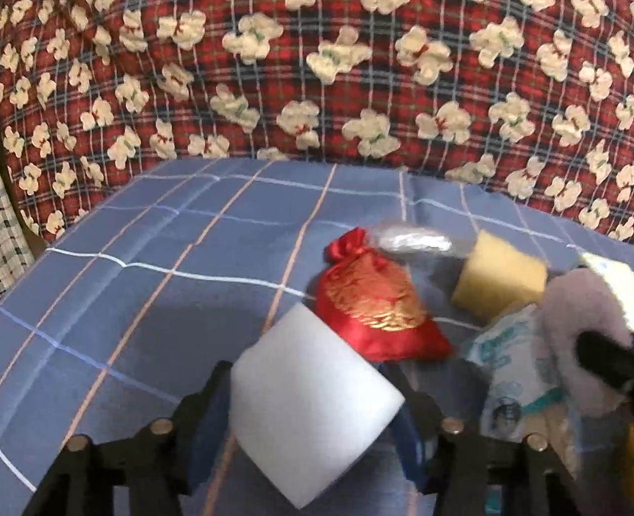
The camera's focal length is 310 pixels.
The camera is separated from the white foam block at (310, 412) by 8.7 centimetres.
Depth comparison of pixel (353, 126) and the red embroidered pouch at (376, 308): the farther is pixel (353, 126).
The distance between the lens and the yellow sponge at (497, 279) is 17.3 centimetres.
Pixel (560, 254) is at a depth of 28.5 centimetres.
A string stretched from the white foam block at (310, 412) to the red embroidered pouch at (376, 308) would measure 7.5 centimetres.
